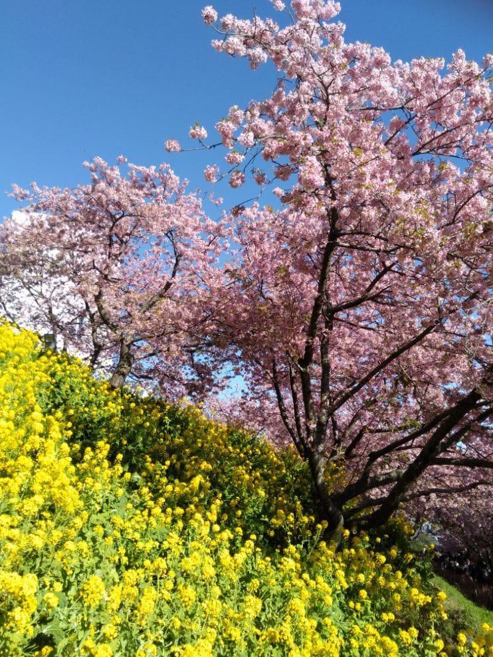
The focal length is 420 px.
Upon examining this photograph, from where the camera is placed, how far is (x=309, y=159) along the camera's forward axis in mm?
6386

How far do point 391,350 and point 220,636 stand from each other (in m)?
7.42

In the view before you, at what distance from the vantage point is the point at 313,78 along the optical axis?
711 centimetres

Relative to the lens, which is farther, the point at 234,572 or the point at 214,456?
the point at 214,456

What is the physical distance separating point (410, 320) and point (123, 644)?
826 centimetres

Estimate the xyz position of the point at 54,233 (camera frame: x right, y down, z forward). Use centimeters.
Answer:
(-816, -403, 1806)

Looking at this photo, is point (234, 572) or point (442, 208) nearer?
point (234, 572)

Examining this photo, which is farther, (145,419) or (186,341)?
(186,341)

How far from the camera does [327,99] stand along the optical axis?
7068 mm

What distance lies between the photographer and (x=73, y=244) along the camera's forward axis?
17198 mm

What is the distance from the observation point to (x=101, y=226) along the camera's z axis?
1748 cm

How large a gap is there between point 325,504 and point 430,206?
5906 mm

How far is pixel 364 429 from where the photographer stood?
10098mm

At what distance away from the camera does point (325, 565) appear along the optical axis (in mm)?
6435

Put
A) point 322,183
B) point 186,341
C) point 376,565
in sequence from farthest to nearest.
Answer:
point 186,341 → point 376,565 → point 322,183

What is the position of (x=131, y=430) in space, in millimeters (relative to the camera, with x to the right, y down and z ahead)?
(-2272, 2003, 8401)

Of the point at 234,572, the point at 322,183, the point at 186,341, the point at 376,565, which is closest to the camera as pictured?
the point at 234,572

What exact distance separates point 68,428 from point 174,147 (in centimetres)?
544

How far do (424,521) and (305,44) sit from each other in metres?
20.0

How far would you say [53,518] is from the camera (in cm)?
464

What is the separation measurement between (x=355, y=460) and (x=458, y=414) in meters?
4.01

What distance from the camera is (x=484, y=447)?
12187 millimetres

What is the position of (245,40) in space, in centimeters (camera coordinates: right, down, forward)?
(-2, -479, 704)
